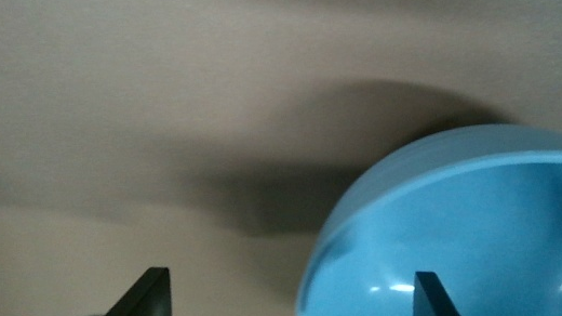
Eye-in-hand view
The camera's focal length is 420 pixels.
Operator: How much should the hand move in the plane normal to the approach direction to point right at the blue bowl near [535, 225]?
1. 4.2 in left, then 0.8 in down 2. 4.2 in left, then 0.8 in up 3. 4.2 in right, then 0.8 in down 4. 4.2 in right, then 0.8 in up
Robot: 4.
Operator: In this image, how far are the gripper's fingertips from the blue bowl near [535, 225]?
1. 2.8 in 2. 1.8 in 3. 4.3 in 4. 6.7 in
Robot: 3.
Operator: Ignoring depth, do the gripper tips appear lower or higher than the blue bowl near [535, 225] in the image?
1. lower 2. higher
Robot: 1.
